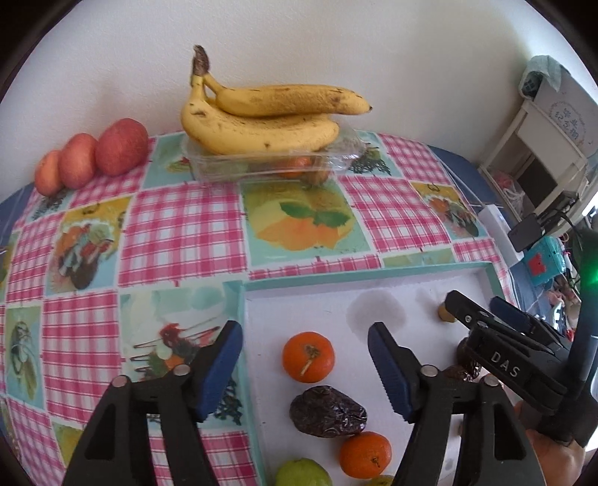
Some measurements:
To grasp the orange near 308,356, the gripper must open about 34 millimetres.
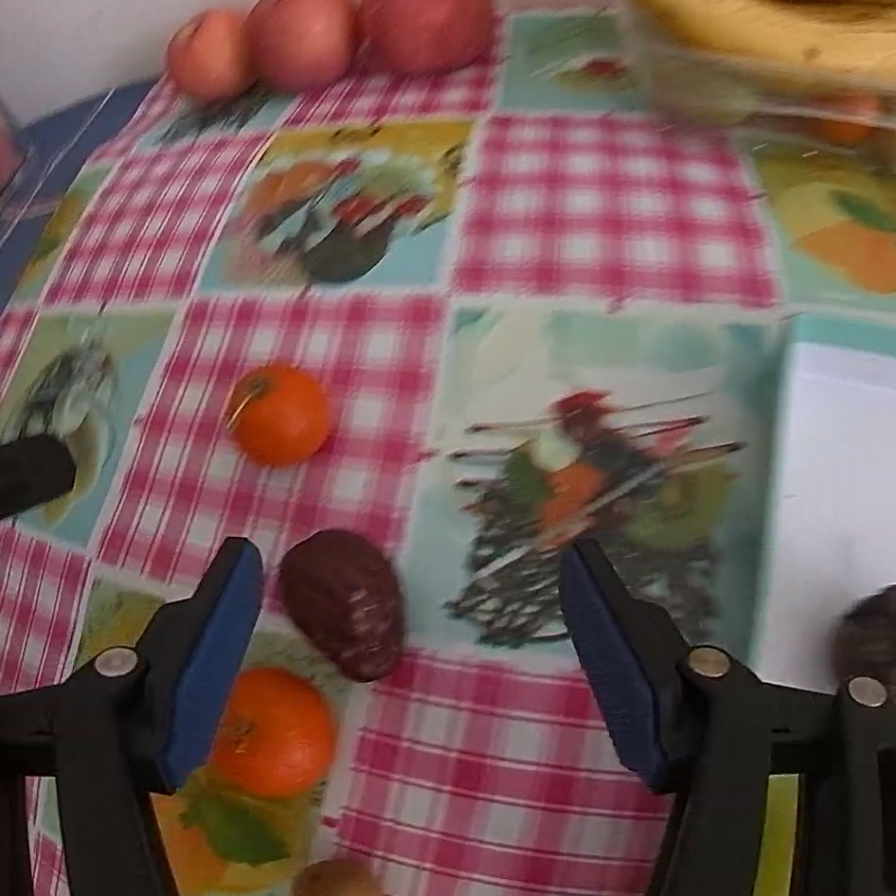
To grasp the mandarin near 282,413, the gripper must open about 34 millimetres.
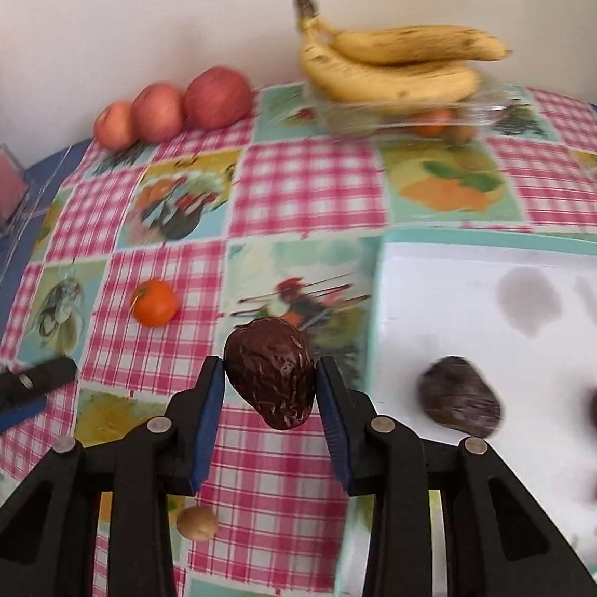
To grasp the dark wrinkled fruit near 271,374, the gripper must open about 31 millimetres.
